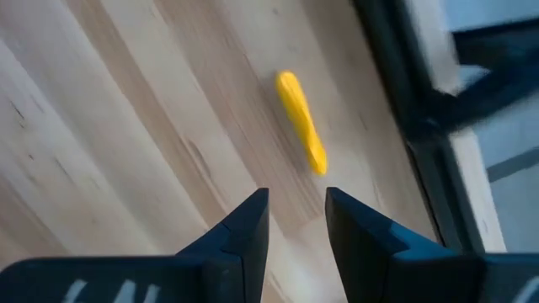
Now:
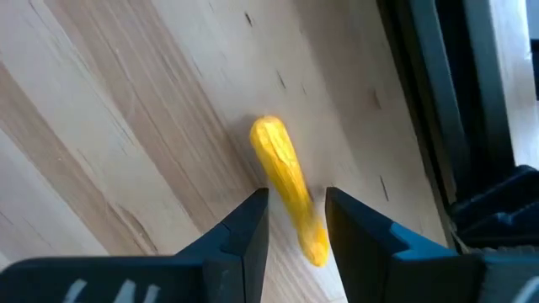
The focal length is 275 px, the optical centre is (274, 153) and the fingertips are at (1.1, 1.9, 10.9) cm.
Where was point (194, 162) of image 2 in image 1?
[238, 104]
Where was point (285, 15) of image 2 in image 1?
[296, 8]
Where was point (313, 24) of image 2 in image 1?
[313, 13]
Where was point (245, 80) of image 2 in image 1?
[271, 48]
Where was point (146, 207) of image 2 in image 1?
[204, 139]
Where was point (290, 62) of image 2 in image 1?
[299, 36]
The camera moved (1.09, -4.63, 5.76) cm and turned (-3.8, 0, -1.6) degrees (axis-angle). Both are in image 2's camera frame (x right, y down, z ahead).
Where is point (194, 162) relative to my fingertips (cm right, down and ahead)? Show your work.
Match in image 1: (238, 104)
Lens distortion: small
Corrected for the turn = (238, 104) rotated by (3.8, 0, 1.6) degrees = (239, 84)
Shift in y = 84 - 162 = -78 px
Pixels from centre = 84 - 153 = -69 px
Depth = (focal length × move down - pixels from centre × move ahead) / shift = (275 × (-4.63) - (-69) × 5.76) / (-78) = (-1273.25 - (-397.44)) / (-78) = -875.81 / (-78) = 11.2 cm
Right of the camera = (x - centre x) × depth / focal length = (194 - 274) × 11.2 / 275 = -3.3 cm
Down from the camera = (y - centre y) × depth / focal length = (162 - 153) × 11.2 / 275 = 0.4 cm
From the fingertips = (right, down, depth) - fingertips = (-3.3, 0.4, 11.2) - (1.1, 1.9, 10.9) = (-4.4, -1.5, 0.3) cm
Between the fingers? maybe
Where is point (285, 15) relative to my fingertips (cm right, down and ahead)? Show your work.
Match in image 1: (296, 8)
Lens distortion: small
Corrected for the turn = (296, 8) rotated by (3.8, 0, 1.6) degrees = (301, -15)
Shift in y = -15 - 15 = -30 px
Pixels from centre = -15 - 153 = -168 px
Depth = (focal length × move down - pixels from centre × move ahead) / shift = (275 × (-4.63) - (-168) × 5.76) / (-30) = (-1273.25 - (-967.68)) / (-30) = -305.57 / (-30) = 10.2 cm
Right of the camera = (x - centre x) × depth / focal length = (285 - 274) × 10.2 / 275 = 0.4 cm
Down from the camera = (y - centre y) × depth / focal length = (15 - 153) × 10.2 / 275 = -5.1 cm
From the fingertips = (right, down, depth) - fingertips = (0.4, -5.1, 10.2) - (1.1, 1.9, 10.9) = (-0.7, -7.0, -0.7) cm
Between the fingers? no
